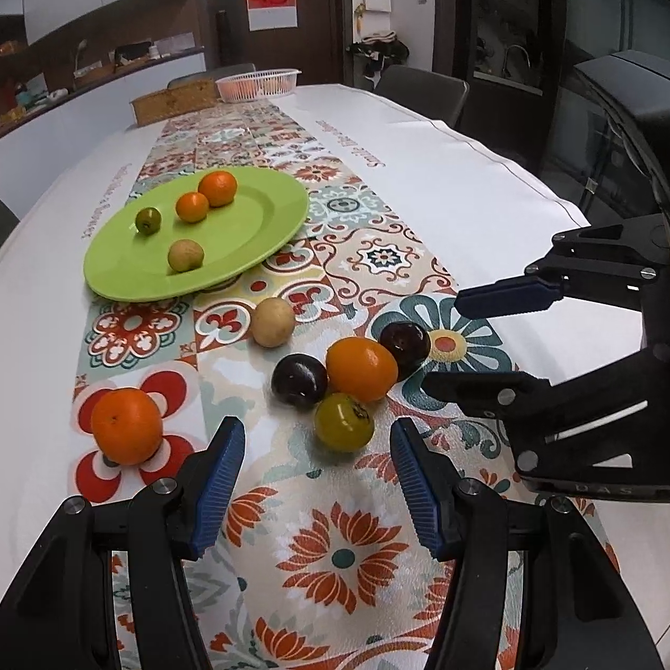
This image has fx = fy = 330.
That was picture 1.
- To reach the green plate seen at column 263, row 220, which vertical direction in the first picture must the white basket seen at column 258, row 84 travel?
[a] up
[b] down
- b
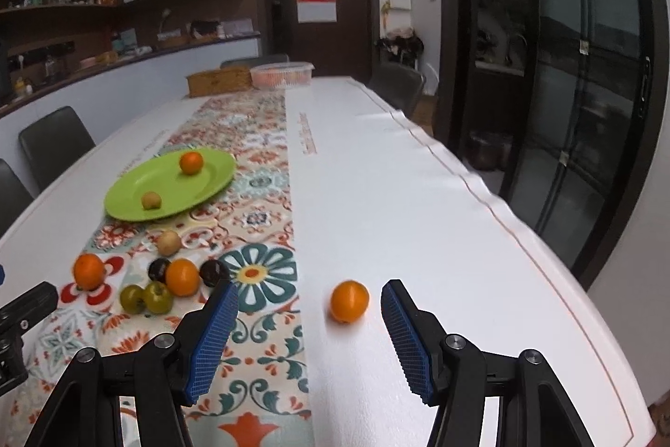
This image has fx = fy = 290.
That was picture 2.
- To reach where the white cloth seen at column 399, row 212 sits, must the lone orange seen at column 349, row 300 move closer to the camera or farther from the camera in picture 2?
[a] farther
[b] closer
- a
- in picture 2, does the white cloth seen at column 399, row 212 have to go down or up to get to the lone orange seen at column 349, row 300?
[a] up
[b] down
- b
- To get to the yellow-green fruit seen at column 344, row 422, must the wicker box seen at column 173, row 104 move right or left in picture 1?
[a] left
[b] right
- b
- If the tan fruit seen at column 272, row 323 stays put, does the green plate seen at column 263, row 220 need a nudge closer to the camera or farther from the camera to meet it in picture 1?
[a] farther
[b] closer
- b
